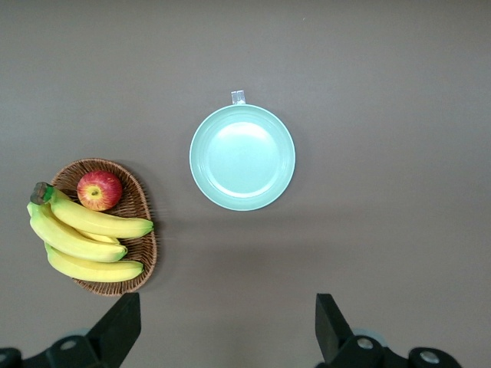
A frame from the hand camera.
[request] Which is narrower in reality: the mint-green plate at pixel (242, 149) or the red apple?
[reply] The red apple
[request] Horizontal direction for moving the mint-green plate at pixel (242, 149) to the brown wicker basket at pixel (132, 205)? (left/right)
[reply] Left
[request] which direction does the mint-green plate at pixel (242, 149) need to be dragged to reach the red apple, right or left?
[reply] Left
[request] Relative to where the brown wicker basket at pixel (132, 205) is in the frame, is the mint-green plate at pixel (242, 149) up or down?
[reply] Up
